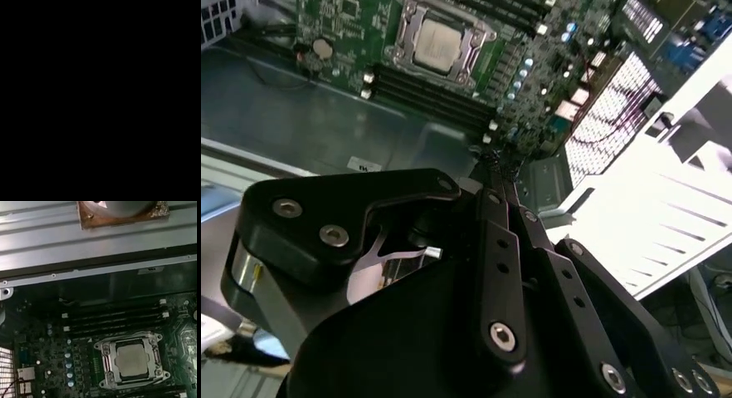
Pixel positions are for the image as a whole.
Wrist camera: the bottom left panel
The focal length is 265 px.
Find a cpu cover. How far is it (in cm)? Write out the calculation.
Pixel: (108, 357)
Endpoints: (103, 366), (160, 355)
Size in the image = √((160 - 103)² + (366 - 355)²) = 58 px
Real size ≈ 8.4 cm
Depth = focal length × real size / size in the image = 265 × 8.4 / 58 = 38.4 cm
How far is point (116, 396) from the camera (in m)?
0.376
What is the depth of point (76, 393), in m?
0.380
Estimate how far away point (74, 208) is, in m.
0.483
